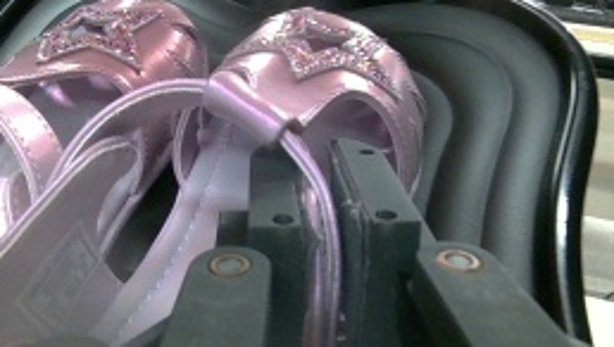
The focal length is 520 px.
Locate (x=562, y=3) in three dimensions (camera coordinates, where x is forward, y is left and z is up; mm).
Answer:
(1515, -729, 488)

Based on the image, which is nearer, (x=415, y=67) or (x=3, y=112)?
(x=3, y=112)

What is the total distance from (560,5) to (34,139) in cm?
168.6

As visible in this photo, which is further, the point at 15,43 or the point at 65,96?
the point at 15,43

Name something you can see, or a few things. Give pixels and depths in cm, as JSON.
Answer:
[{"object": "pink sandal", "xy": [322, 70], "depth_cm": 13.9}, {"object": "shelf", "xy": [522, 105], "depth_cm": 21.4}]

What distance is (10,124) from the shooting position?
3.75 inches

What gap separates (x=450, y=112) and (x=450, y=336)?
166 millimetres

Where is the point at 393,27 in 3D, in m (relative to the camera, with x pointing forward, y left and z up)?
(0.245, -0.040, 0.069)

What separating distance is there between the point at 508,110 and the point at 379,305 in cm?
15.6

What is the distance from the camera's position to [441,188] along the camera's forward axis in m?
0.20

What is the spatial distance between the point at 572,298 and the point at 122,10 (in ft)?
0.58

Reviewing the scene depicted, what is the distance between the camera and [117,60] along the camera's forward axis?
6.68 inches

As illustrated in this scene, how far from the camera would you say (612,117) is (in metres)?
1.21

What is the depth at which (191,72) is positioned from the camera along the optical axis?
0.19 metres

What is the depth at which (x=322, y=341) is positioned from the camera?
8.3 centimetres

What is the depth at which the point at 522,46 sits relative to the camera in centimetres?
23.2

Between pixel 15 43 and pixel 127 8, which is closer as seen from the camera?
pixel 127 8

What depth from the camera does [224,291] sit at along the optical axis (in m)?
0.07
